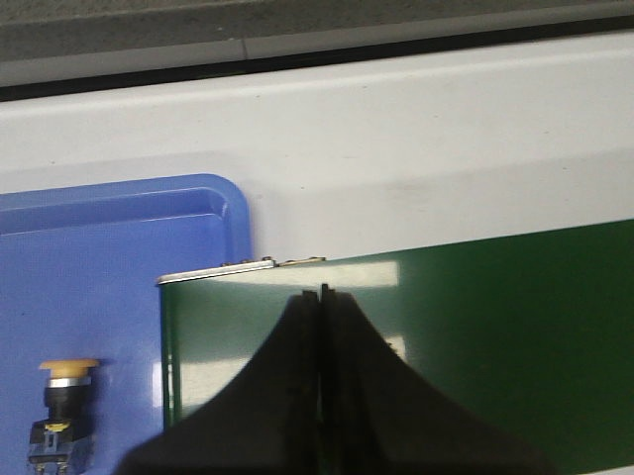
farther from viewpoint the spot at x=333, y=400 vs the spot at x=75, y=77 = The spot at x=75, y=77
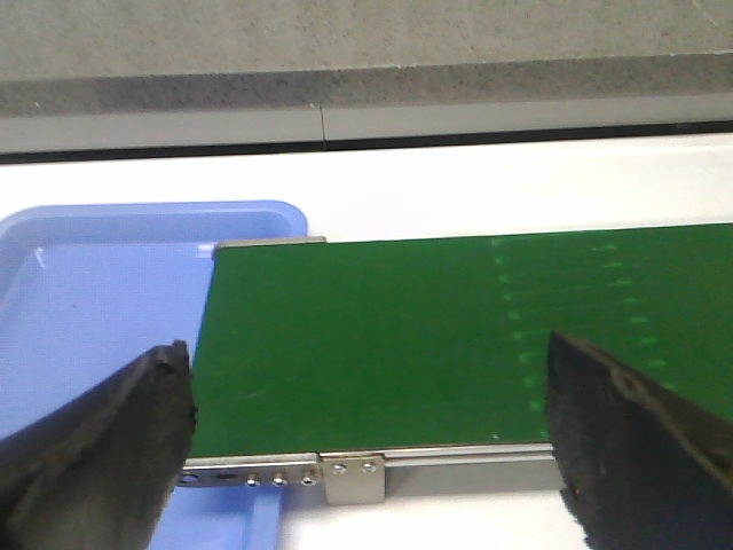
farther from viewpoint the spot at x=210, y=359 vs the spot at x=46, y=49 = The spot at x=46, y=49
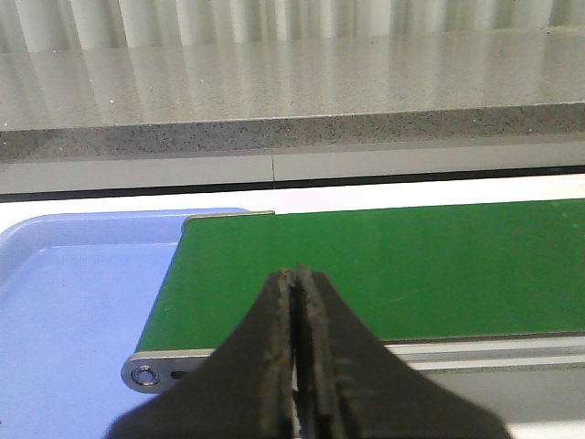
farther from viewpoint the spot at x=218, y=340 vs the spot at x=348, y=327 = The spot at x=218, y=340
